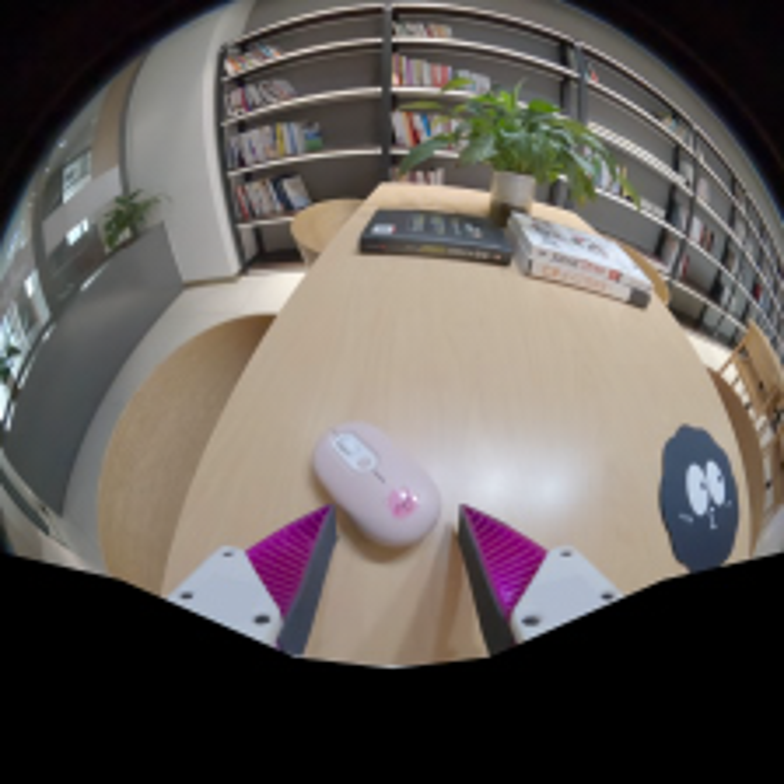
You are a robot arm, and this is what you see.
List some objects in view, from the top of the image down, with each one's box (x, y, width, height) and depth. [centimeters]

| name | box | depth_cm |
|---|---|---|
| white book | [284, 175, 28, 35] | 172.9 |
| wooden chair | [290, 200, 70, 66] | 73.9 |
| black book | [360, 210, 151, 56] | 45.6 |
| white book | [508, 210, 143, 84] | 40.3 |
| white book | [528, 259, 123, 49] | 41.4 |
| pink computer mouse | [315, 424, 126, 122] | 18.1 |

